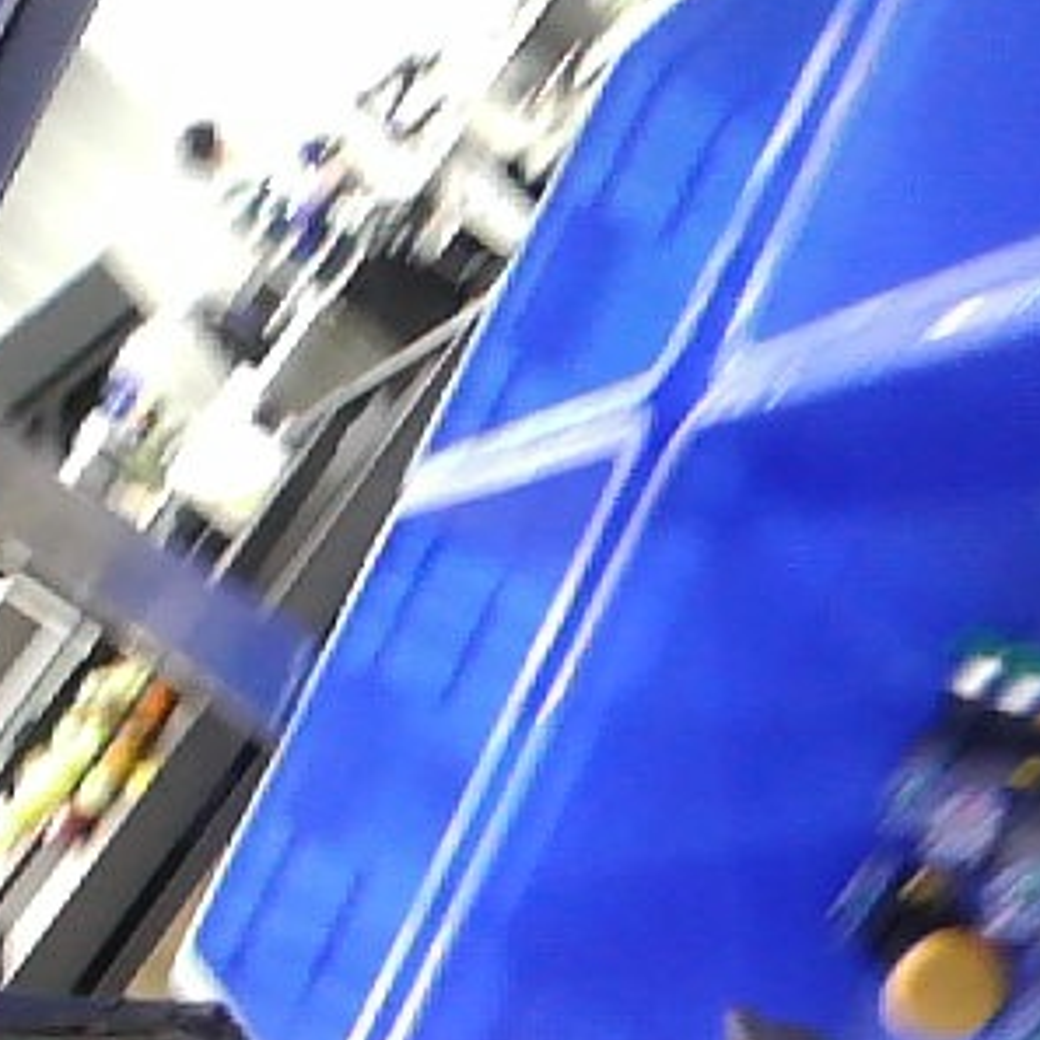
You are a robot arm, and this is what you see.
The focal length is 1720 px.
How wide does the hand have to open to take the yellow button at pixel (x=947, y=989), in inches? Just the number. 1.7
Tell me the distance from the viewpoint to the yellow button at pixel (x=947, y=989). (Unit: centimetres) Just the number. 57.8
